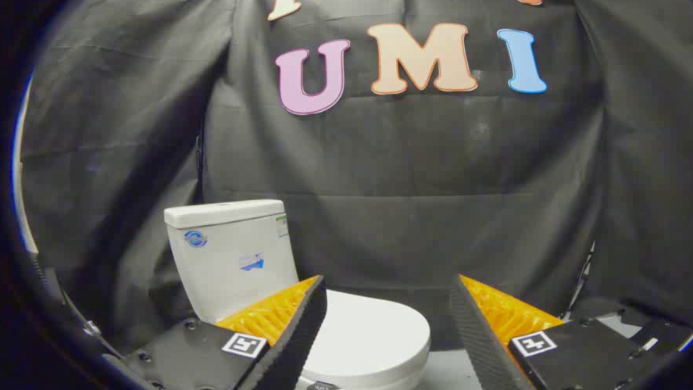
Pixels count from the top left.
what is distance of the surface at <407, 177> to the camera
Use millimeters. Approximately 814 mm.
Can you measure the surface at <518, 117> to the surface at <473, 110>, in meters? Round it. My estimate is 0.16 m.
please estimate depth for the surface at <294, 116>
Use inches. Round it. Depth: 35 in.
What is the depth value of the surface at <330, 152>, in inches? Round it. Depth: 35 in.
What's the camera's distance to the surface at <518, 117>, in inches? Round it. Around 26 in.
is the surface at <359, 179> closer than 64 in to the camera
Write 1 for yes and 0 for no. 1
